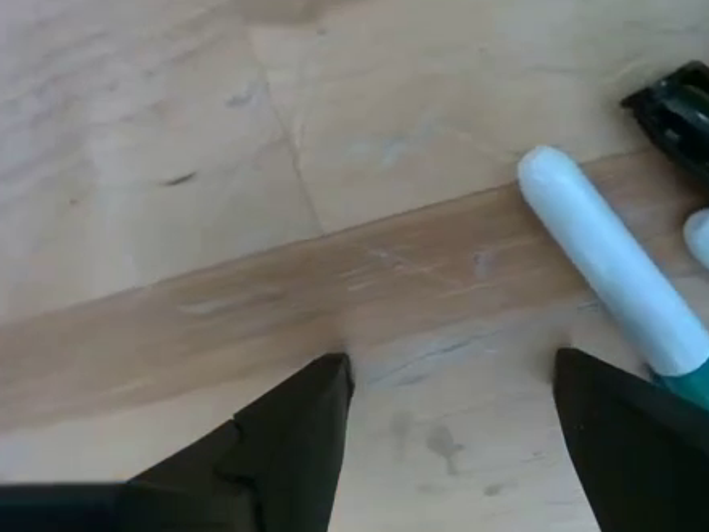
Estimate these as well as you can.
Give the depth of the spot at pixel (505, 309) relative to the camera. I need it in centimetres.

10.2

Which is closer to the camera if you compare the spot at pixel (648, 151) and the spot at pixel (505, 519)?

spot at pixel (648, 151)

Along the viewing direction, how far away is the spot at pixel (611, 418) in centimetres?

7.9

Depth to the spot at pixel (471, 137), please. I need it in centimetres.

9.4

